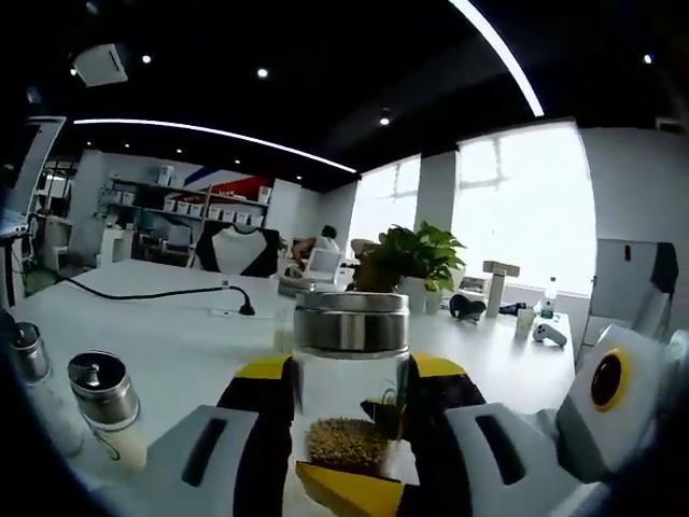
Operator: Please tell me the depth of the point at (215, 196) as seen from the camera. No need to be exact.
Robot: about 4.1 m
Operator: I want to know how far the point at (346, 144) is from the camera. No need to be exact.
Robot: about 3.6 m
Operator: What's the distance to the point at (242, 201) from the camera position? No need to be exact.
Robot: about 4.4 m
